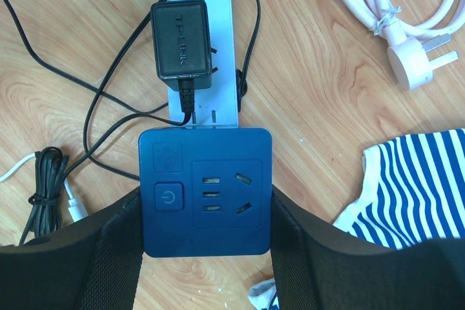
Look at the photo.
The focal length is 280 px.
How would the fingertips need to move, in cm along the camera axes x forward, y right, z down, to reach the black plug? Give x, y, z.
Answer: (-2.4, -1.2, -8.1)
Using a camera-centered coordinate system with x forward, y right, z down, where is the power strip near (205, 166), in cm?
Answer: (11.9, -0.6, 0.6)
